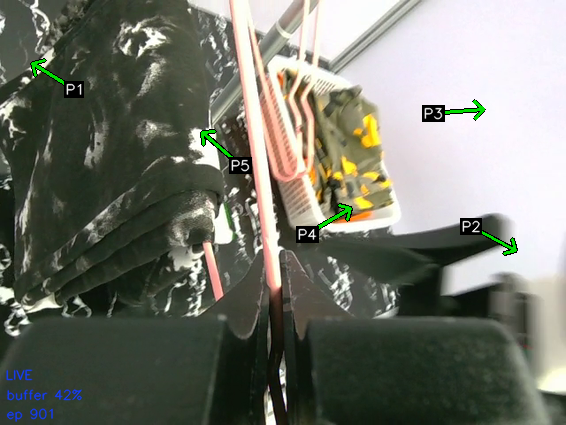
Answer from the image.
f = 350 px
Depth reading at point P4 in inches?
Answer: The depth is 25.3 inches.
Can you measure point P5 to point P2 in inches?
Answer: Roughly 29.7 inches.
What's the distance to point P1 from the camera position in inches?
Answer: I'd estimate 17.8 inches.
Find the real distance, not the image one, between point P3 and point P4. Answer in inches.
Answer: ~15.6 inches
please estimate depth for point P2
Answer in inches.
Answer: Close to 28.2 inches.
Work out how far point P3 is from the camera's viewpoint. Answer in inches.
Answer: The camera is 29.5 inches from point P3.
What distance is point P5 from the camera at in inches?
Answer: 7.7 inches.
